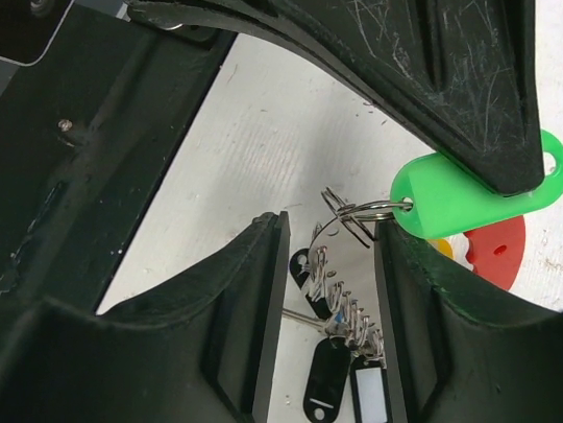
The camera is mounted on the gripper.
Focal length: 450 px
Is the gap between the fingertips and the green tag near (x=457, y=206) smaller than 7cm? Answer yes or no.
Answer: Yes
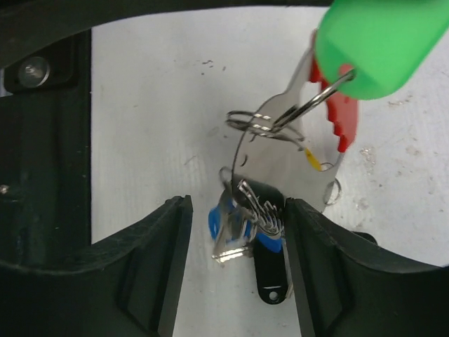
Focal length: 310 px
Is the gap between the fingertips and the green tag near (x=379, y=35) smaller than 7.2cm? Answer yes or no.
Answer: No
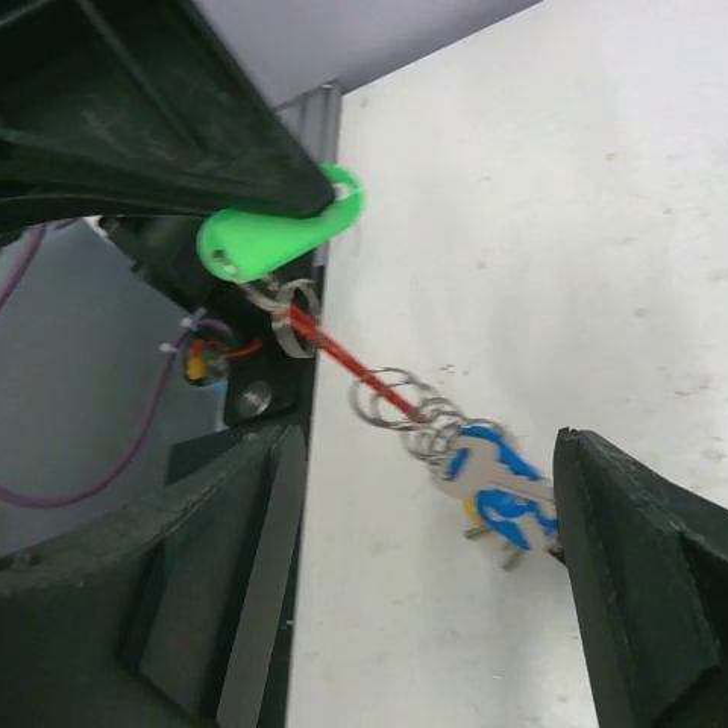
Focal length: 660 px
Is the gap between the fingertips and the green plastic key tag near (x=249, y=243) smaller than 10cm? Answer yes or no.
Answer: Yes
